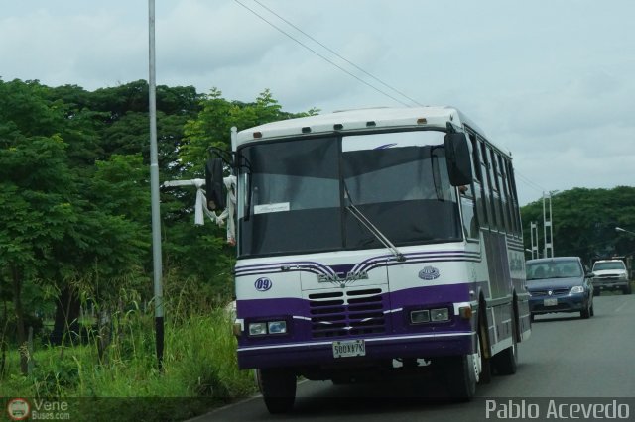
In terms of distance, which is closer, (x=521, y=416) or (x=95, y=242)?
(x=521, y=416)

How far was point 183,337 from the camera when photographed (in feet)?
53.7

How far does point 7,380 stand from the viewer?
52.6 feet

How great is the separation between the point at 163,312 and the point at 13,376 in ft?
6.98

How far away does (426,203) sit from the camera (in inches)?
490

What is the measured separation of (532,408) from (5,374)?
30.3ft

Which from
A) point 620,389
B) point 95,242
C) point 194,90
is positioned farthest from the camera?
point 194,90

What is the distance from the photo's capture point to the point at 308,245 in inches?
492

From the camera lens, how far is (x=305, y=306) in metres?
12.3

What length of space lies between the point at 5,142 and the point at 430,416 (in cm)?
1116

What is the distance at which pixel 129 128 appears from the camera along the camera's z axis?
53.0m

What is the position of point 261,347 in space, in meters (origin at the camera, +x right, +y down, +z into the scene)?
(-0.55, 1.33, 12.34)

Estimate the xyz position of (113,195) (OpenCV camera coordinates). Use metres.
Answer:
(-4.55, -0.34, 28.19)

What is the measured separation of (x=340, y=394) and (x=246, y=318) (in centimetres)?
299

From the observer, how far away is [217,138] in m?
43.1

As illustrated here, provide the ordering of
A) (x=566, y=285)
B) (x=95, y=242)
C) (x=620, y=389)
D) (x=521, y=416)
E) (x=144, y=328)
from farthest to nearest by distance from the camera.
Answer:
1. (x=566, y=285)
2. (x=95, y=242)
3. (x=144, y=328)
4. (x=620, y=389)
5. (x=521, y=416)

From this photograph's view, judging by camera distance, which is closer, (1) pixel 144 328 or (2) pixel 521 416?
(2) pixel 521 416

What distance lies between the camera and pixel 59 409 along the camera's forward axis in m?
12.0

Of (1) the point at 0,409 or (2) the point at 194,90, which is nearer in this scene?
(1) the point at 0,409

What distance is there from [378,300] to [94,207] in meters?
12.2

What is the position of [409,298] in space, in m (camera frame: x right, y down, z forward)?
(0.88, 0.84, 12.11)

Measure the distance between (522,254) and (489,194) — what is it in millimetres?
3943

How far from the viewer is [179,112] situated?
186ft
